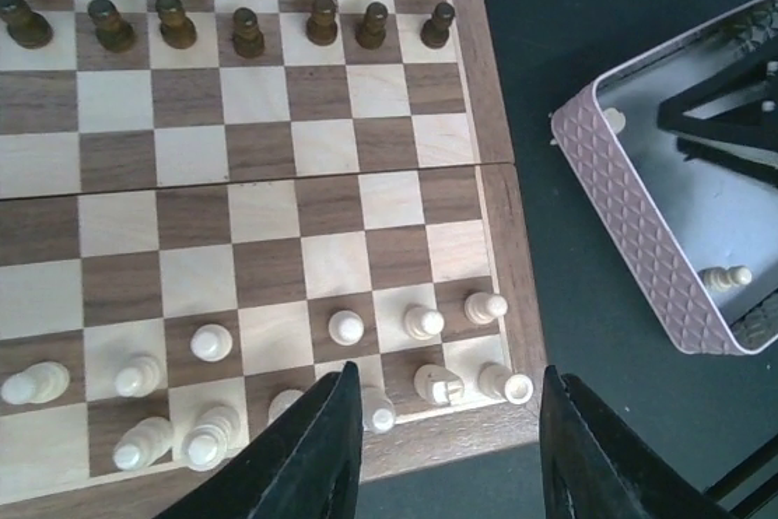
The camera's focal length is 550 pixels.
**Question:** Is 95 mm more than the distance from the fingertips to the board at column 188, row 188?
**Answer:** Nope

**Question:** How far is the pale beige pawn at column 42, row 382 in front of your fingers, counting only the gripper's forward direction?
**Answer:** 84 mm

**Question:** L/R offset to the pale beige pawn at column 42, row 382 from the tips?
**Answer:** Left 156 mm

